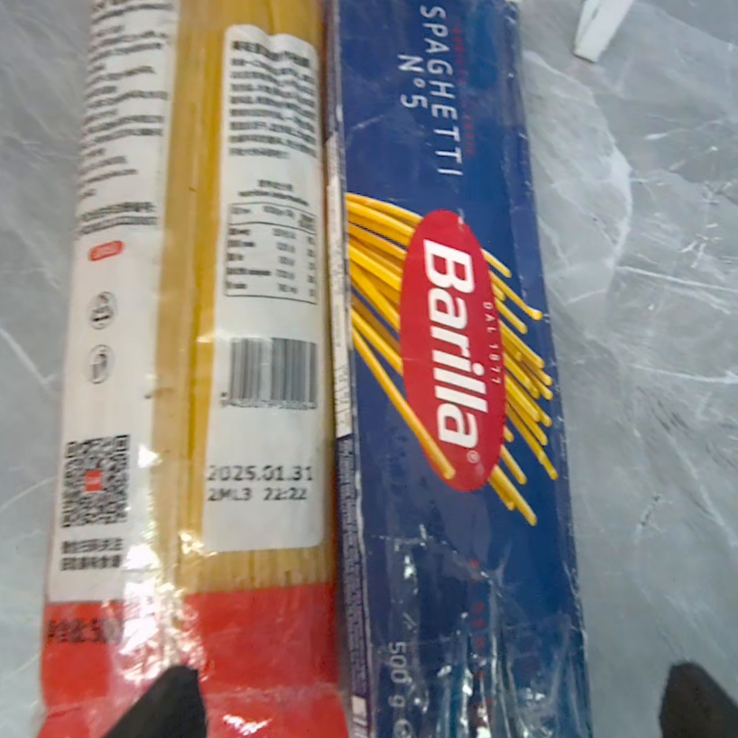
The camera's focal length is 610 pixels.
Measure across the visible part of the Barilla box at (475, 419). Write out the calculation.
Actual size ≈ 7.0 cm
Endpoints: (338, 431), (561, 412)
Size in the image = √((561 − 338)² + (431 − 412)²) = 224 px
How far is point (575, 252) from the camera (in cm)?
24.9
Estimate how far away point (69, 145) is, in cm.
22.1
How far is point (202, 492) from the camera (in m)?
0.170
